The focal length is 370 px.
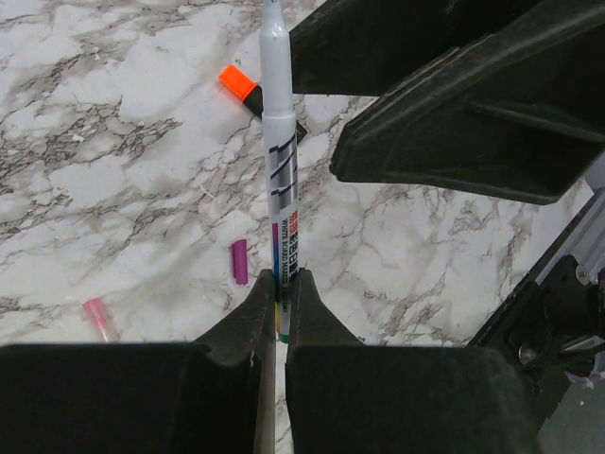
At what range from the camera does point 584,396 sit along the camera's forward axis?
0.49 m

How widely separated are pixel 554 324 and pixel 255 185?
1.390 feet

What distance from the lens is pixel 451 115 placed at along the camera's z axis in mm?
92

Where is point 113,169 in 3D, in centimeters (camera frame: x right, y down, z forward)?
(-17.2, -5.6, 33.1)

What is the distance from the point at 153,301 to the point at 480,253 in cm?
40.0

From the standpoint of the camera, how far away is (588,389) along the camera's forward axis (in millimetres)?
495

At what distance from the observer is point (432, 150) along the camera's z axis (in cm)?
9.9

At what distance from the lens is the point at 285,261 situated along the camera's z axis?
132 mm

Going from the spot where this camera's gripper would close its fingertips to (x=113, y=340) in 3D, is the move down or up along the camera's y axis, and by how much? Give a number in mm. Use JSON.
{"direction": "down", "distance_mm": 69}

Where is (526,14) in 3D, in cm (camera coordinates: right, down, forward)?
(5.1, -5.0, 8.5)

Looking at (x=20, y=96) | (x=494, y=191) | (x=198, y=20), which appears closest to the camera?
(x=494, y=191)

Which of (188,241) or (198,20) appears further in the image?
(198,20)

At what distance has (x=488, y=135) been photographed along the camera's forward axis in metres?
0.10

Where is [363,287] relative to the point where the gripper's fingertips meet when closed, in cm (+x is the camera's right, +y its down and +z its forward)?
(7.0, 4.1, 25.4)

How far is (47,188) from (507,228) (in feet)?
1.78

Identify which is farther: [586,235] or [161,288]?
[586,235]

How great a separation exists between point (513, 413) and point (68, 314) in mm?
335

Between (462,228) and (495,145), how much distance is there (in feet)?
1.32

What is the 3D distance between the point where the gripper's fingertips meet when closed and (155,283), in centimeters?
21.4

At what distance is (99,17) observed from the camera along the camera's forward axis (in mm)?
361

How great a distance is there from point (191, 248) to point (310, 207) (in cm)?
13.2

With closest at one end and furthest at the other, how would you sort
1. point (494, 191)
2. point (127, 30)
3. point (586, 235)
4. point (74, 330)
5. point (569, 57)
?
point (569, 57)
point (494, 191)
point (74, 330)
point (127, 30)
point (586, 235)

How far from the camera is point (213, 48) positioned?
40.2cm

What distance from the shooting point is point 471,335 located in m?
0.45

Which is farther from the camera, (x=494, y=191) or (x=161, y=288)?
(x=161, y=288)

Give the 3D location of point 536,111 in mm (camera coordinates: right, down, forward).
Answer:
(64, -33, 102)

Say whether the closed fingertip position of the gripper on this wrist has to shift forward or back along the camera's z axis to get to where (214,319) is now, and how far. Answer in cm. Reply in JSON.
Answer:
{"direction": "forward", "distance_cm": 18.5}
